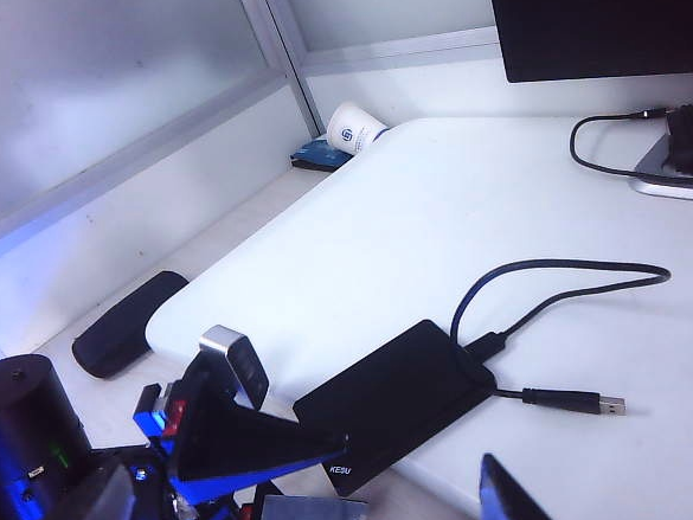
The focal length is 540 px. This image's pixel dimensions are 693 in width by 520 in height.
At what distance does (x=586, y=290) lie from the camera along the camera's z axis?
375 millimetres

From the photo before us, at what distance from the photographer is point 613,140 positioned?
0.525 metres

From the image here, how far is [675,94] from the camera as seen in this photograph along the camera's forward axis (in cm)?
50.9

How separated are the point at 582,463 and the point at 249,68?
743 mm

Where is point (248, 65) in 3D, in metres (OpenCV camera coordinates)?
(-0.152, -0.301, 0.839)

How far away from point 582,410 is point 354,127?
557 mm

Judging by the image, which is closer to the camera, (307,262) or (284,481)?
(284,481)

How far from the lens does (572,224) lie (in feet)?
1.458

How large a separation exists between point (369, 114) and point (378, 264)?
37.5 cm

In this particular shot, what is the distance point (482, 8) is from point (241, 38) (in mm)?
382

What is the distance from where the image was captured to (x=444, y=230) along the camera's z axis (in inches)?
19.90

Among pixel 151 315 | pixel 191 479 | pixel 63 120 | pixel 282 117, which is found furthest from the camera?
pixel 282 117

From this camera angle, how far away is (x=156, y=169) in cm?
76.7

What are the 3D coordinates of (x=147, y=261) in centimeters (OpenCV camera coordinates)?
(-28.6, 0.2, 78.4)

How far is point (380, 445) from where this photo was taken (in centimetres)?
32.2

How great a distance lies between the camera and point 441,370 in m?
0.352

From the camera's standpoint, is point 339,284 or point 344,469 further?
point 339,284

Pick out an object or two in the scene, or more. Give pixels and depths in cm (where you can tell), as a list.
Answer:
- data cable (590, 267)
- black pouch (128, 323): 62.6 cm
- portable hard drive (399, 402): 34.2 cm
- paper cup (359, 127): 77.1 cm
